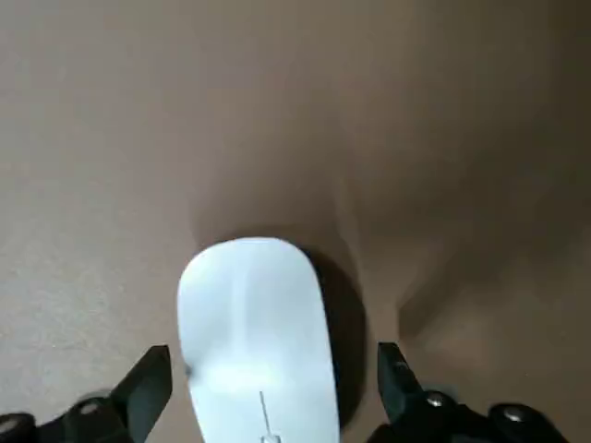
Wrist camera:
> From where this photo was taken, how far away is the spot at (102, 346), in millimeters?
158 millimeters
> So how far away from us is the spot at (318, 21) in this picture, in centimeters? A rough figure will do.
13 centimeters
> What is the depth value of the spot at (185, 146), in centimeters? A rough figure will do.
14 centimeters
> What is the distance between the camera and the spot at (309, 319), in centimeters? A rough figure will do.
14 centimeters
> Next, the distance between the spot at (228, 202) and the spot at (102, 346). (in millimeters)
87 millimeters
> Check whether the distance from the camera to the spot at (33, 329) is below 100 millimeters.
no
